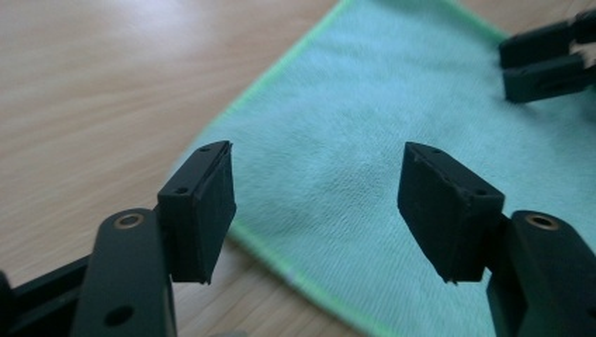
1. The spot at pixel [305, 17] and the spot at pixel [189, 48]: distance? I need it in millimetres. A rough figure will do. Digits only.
90
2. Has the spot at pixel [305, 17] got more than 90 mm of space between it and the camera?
yes
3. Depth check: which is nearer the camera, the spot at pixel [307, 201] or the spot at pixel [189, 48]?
spot at pixel [307, 201]
